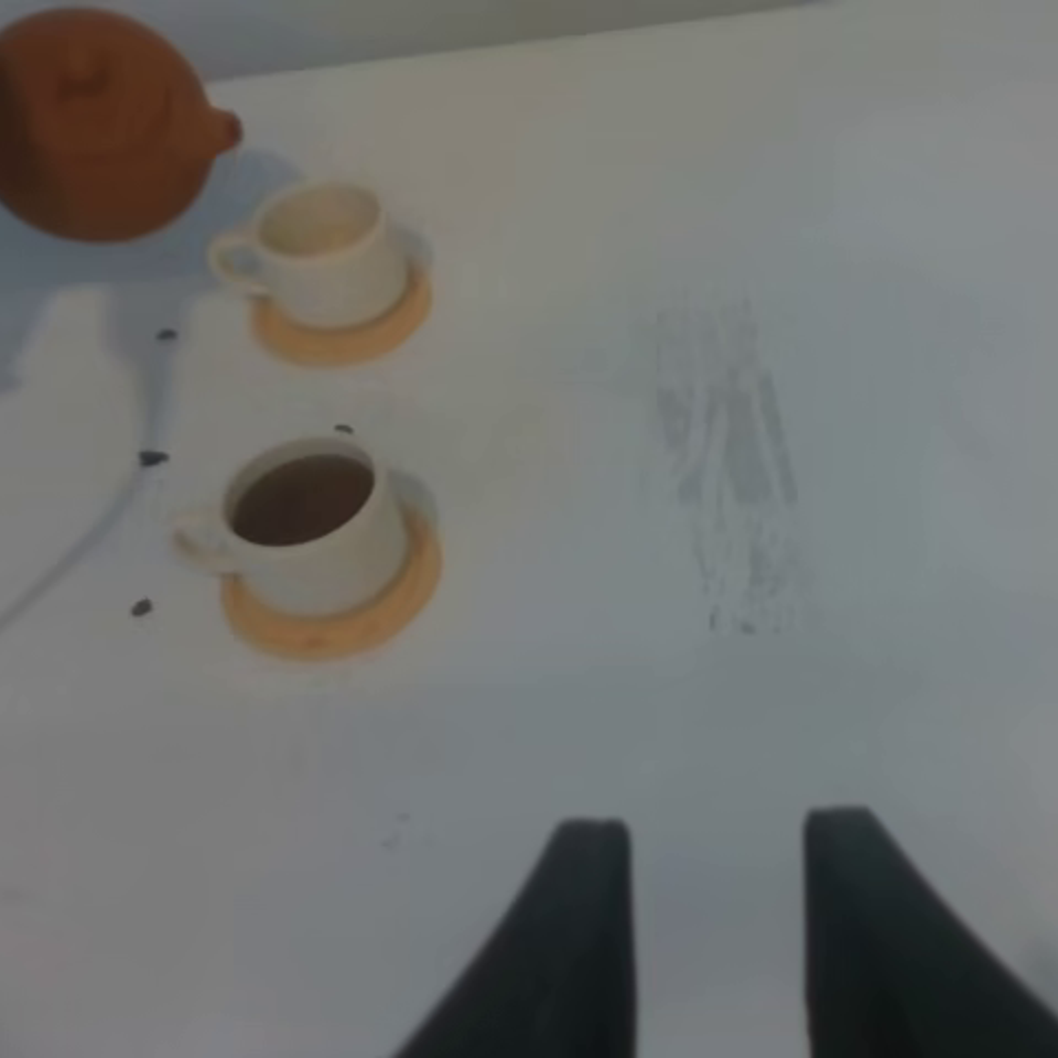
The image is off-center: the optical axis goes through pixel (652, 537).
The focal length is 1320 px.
**Question:** where is the handle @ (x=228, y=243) relative to the camera? answer as x, y, z in cm, using x forward, y right, z up.
**Answer:** (51.1, -16.2, 11.2)

**Question:** where is the brown clay teapot relative to the camera? answer as x, y, z in cm, using x forward, y right, z up.
**Answer:** (42.4, -17.7, 13.0)

**Question:** What is the camera-relative position of the cup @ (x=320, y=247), in cm, with the axes x forward, y right, z up?
**Answer:** (52.0, -12.9, 11.3)

